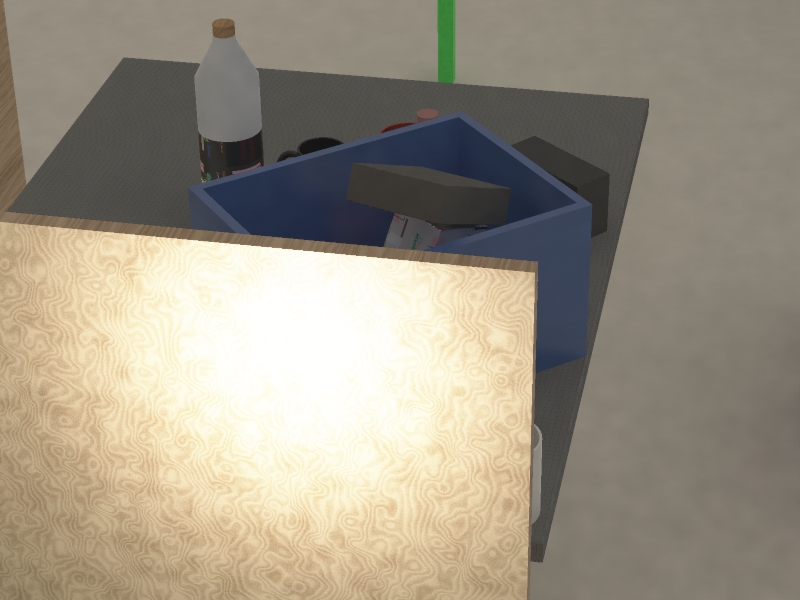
**Give an estimate of the distance between the surface at (401, 298) and the bottle @ (228, 107). Round it.**
about 0.9 m

**Need the farther of the surface at (690, 428) and the box @ (428, 194) from the camera.**
the surface at (690, 428)

**What's the depth of the bottle @ (228, 107) in this frame? Round it.**
about 2.7 m

**How far are the box @ (428, 194) and the surface at (437, 155) from each other? Round it.**
about 0.3 m

**In this picture, how far from the camera is the surface at (401, 298)? Round it.**
about 1.9 m

**So how far away from us is the surface at (286, 138) in this picture? Round it.**
about 3.1 m

